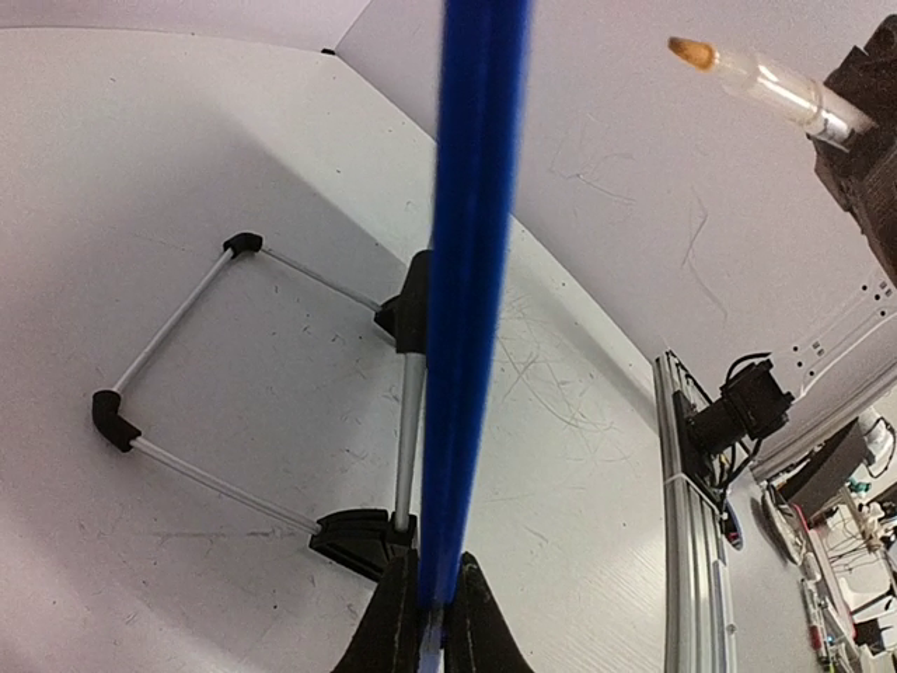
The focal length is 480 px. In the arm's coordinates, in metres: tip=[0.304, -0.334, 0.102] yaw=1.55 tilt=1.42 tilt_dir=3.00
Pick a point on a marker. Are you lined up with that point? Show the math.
Marker: pixel (764, 87)
Spot straight below the gripper: (271, 643)
Error right in the picture ~ -0.020 m, ignoring height (the point only appears right of the landing spot because of the viewpoint)
Error up in the picture ~ 0.019 m
Picture right, in the arm's axes = (cos(yaw), sin(yaw)) = (cos(1.55), sin(1.55)) = (0.021, 1.000)
Picture up, in the arm's axes = (-sin(yaw), cos(yaw)) = (-1.000, 0.021)
Move = error right * picture right + error up * picture up = -0.020 * (0.021, 1.000) + 0.019 * (-1.000, 0.021) = (-0.019, -0.020) m
Target = tip + move = (0.304, -0.334) + (-0.019, -0.020) = (0.285, -0.354) m
Distance to move = sqrt((-0.019)**2 + (-0.020)**2) = 0.028 m
Lined up (within 0.02 m)? 0.028 >= 0.02, so no
